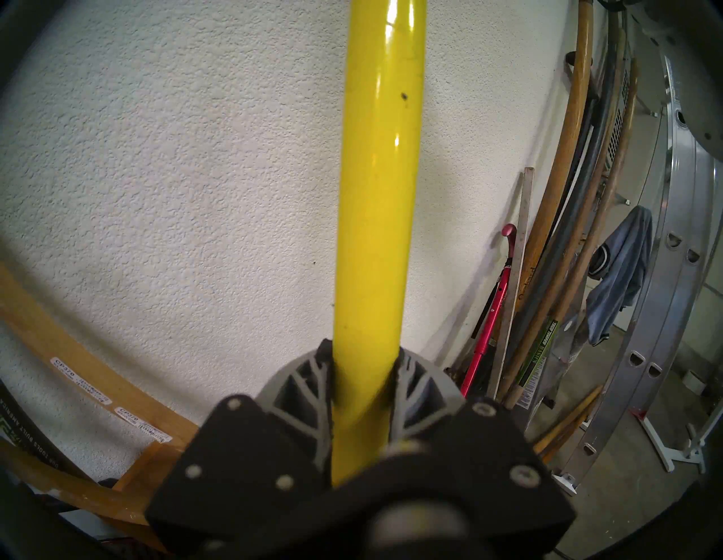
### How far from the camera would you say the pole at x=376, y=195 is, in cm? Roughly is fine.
~10 cm

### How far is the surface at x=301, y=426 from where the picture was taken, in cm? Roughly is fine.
~7 cm

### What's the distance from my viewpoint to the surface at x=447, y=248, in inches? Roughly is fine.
~19 in

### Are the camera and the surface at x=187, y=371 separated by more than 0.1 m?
Yes

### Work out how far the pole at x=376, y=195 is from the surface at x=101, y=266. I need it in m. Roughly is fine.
~0.23 m

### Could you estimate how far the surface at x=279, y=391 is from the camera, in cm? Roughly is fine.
~9 cm

